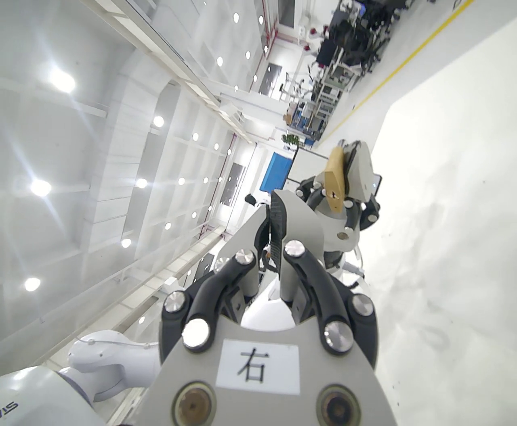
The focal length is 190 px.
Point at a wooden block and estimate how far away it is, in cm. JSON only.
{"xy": [335, 182], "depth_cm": 14.9}
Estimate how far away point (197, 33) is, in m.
3.70
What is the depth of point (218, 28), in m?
4.17
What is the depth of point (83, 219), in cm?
328.8
